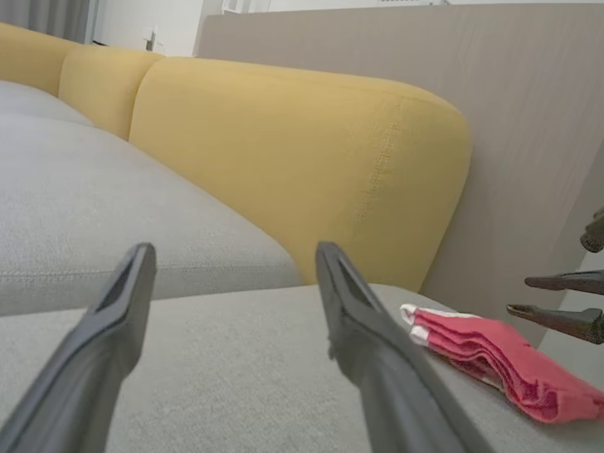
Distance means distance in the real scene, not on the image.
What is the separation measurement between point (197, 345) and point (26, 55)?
2.528 meters

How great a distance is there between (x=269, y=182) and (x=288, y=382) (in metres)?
0.610

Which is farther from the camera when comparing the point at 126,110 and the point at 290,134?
the point at 126,110

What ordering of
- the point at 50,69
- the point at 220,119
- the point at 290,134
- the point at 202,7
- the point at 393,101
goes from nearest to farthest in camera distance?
the point at 393,101 → the point at 290,134 → the point at 220,119 → the point at 202,7 → the point at 50,69

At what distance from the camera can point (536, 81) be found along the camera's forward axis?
845mm

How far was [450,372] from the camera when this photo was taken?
0.405 meters

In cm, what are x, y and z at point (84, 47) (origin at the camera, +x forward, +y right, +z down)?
(202.3, -117.1, -97.6)

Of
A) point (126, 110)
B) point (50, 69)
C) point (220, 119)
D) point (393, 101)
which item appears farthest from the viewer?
point (50, 69)

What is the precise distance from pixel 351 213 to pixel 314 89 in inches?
11.00

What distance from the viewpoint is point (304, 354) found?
0.353 metres

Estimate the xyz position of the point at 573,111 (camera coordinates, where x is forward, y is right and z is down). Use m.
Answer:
(0.804, 0.485, -0.208)

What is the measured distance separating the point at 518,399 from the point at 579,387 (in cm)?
6.1

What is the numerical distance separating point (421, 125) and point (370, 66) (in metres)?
0.446

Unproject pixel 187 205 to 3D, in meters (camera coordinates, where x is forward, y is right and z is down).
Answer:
(0.733, -0.212, -0.039)

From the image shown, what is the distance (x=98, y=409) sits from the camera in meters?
0.062

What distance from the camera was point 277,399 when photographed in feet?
0.923

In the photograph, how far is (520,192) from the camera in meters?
0.857

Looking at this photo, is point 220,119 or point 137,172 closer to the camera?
point 137,172

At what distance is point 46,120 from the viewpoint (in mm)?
1147

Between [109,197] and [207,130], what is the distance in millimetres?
488

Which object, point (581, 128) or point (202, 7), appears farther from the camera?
point (202, 7)

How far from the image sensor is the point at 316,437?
0.258m

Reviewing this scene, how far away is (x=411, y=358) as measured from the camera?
0.073m
